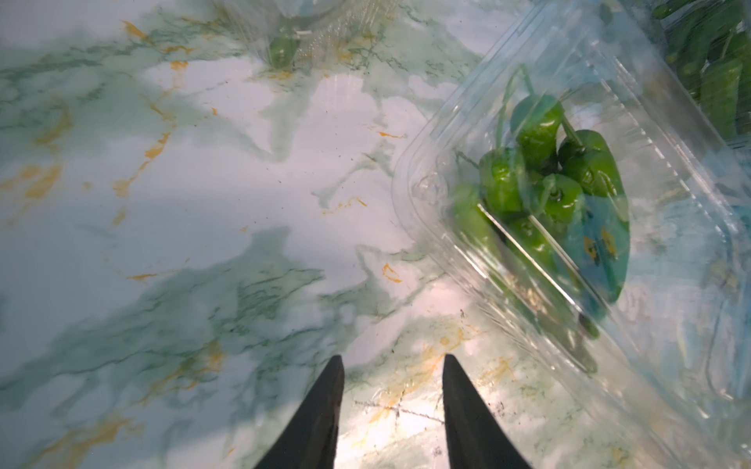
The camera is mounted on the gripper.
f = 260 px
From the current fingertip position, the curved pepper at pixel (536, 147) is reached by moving 7.6 centimetres right, 5.8 centimetres up and 7.4 centimetres forward.
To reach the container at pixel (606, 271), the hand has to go right.
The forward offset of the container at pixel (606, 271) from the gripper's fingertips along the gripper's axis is 4.8 centimetres.
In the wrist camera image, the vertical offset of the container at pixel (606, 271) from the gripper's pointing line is 0.4 centimetres up.
